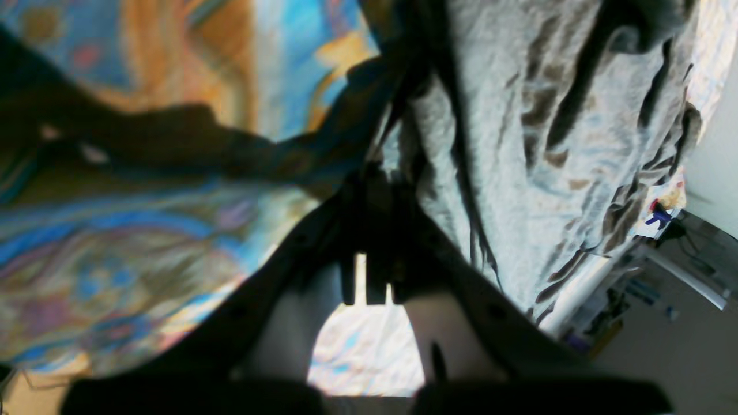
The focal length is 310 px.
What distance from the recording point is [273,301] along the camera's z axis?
0.07 m

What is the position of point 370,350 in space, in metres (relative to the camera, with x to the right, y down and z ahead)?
(-0.003, 0.102, 0.227)

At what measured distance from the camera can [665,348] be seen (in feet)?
5.06

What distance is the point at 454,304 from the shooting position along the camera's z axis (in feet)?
0.23

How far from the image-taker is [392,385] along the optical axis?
28.4cm

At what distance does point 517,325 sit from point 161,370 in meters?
0.06

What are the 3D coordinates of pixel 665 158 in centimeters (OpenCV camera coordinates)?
(36.5, -6.5, 38.9)

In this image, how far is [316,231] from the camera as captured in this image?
0.292 feet

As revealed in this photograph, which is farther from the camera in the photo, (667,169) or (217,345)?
(667,169)

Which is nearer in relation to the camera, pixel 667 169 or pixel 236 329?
pixel 236 329

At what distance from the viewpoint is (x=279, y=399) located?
1.59 inches

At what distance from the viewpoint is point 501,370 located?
0.173 feet

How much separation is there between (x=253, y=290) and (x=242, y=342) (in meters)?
0.01

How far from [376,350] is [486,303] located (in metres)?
0.19

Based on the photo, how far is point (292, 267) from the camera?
76mm

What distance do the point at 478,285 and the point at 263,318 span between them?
46 mm

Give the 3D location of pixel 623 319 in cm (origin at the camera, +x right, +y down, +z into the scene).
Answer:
(133.4, 58.4, 166.4)

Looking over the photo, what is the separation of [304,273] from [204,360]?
0.096ft

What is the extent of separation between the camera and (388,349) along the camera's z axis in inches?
9.61

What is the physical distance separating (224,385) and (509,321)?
0.168 feet
